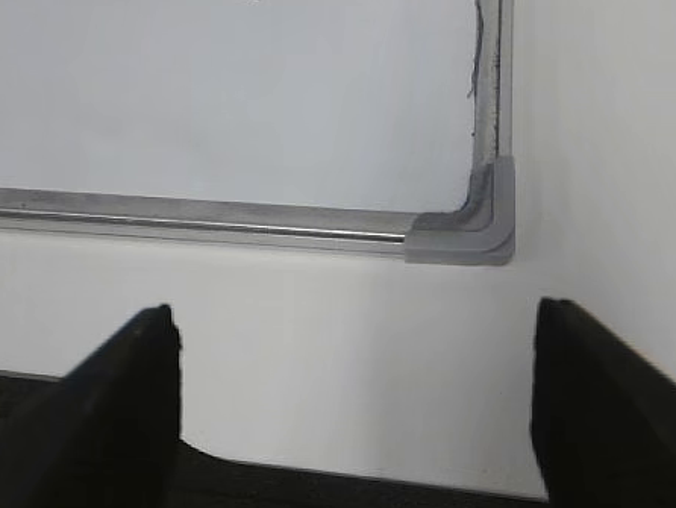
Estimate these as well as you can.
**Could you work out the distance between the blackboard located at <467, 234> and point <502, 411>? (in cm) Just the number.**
6.9

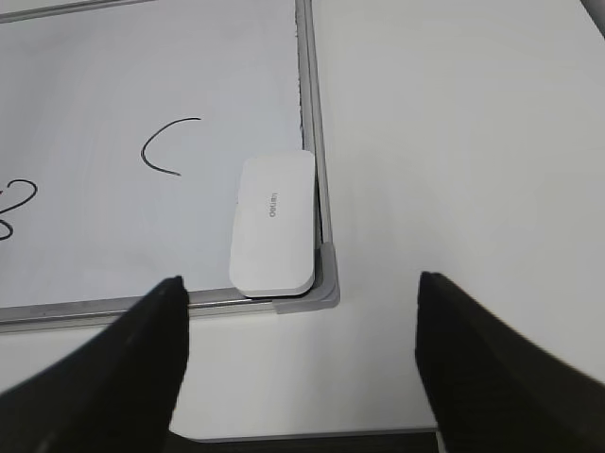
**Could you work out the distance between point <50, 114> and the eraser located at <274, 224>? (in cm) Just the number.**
29.3

